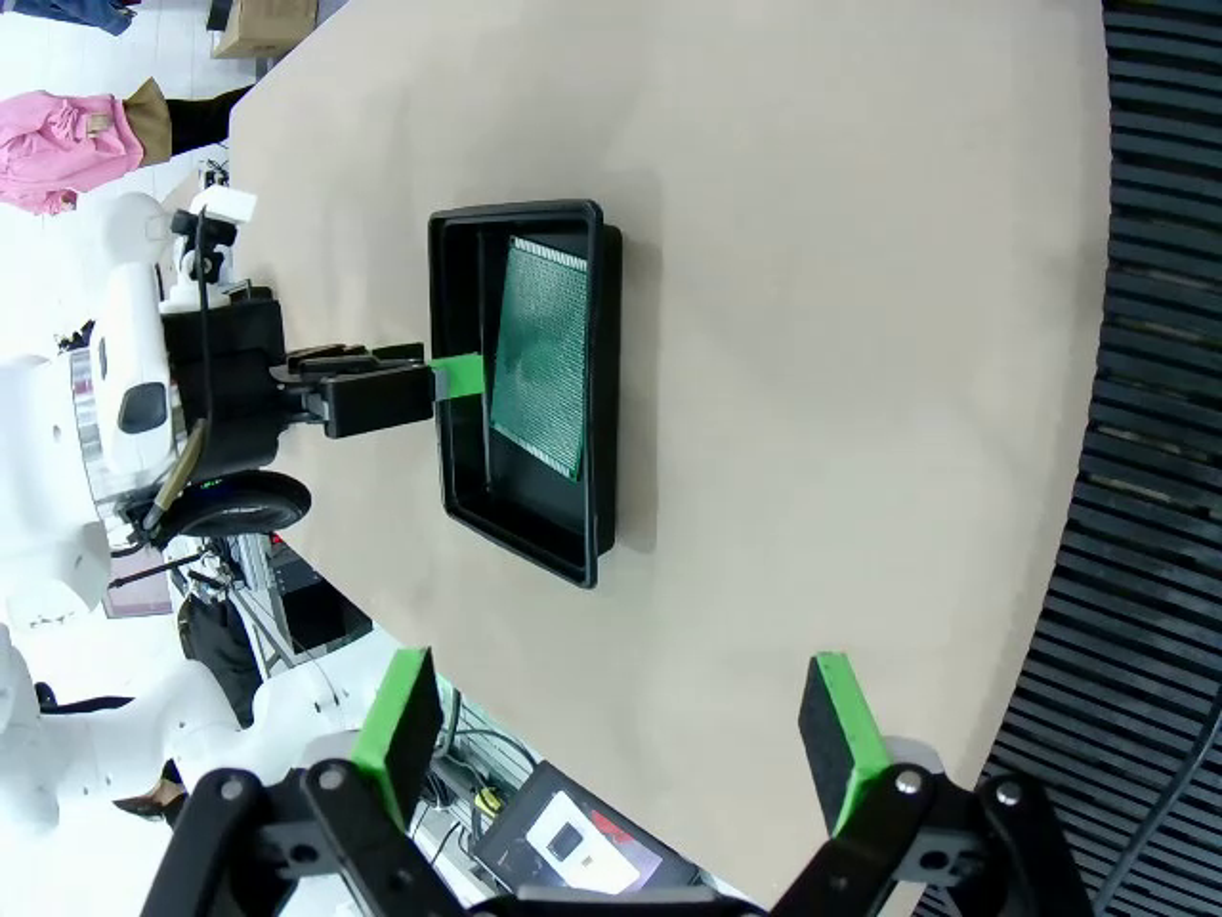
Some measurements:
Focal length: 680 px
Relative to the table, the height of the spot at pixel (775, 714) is 0 millimetres.
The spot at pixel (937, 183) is 0 millimetres above the table.
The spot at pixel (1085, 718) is 21 millimetres above the table.
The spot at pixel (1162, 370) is 22 millimetres above the table.
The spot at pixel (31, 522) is 274 millimetres above the table.
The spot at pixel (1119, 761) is 21 millimetres above the table.
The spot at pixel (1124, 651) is 21 millimetres above the table.
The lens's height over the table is 238 millimetres.
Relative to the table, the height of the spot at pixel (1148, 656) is 21 millimetres.
